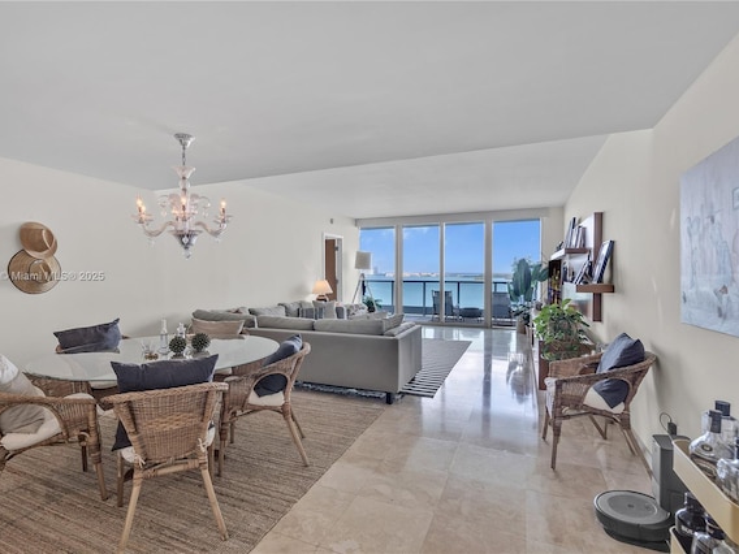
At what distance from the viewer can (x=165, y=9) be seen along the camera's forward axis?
4.61 ft

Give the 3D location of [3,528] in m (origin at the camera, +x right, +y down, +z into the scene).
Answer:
(-1.93, 1.33, 1.99)

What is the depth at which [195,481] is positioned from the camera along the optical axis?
248 cm

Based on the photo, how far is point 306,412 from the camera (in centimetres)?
367

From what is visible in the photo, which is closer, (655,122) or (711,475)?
(711,475)

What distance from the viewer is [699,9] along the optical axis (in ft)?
4.91

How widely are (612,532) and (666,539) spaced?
0.22 meters

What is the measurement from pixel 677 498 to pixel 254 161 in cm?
362

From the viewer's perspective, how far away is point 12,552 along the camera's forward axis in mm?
1833

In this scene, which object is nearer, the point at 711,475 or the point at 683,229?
the point at 711,475

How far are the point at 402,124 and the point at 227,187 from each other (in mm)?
3761

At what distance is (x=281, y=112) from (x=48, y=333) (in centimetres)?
305

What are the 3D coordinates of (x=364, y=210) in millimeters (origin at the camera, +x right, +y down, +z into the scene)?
(-114, -1477, 8667)

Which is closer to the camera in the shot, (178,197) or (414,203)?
(178,197)

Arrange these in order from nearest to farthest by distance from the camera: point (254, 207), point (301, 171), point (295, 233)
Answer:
point (301, 171)
point (254, 207)
point (295, 233)

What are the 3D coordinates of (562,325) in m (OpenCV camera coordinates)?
(1.81, 0.46, 3.78)

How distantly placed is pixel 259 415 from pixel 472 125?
2993 mm

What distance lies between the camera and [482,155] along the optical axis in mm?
4581

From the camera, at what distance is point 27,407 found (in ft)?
6.90

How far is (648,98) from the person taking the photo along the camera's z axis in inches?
88.4

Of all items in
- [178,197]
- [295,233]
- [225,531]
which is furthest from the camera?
[295,233]

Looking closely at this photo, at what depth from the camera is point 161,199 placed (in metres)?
4.61

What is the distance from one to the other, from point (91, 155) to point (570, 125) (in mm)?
3640
